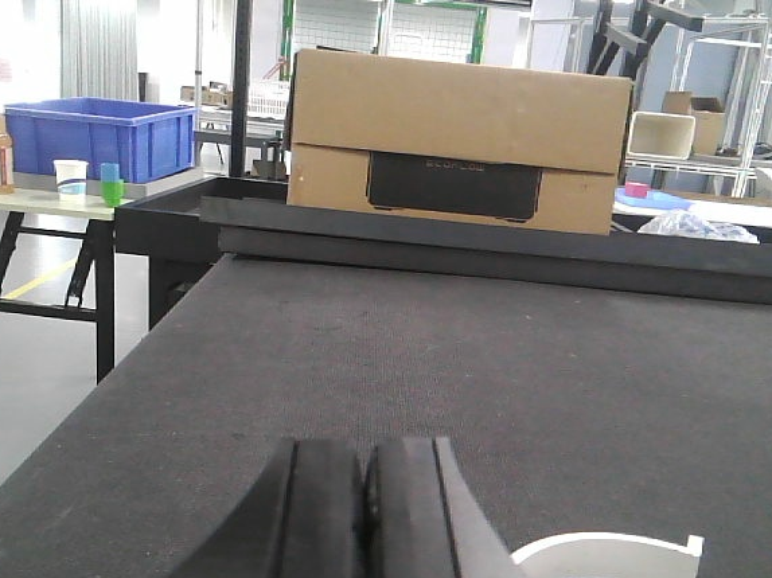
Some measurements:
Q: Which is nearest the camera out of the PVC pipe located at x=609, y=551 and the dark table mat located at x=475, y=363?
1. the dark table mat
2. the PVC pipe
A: 2
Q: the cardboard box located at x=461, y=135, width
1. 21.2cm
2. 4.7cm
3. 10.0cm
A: 1
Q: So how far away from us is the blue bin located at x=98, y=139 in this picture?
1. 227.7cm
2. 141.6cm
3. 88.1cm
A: 2
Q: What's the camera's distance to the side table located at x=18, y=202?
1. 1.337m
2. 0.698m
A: 1
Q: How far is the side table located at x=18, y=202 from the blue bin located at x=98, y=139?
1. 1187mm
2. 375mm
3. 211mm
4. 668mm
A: 3
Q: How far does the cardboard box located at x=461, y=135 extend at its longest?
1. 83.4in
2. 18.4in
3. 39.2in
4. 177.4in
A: 2
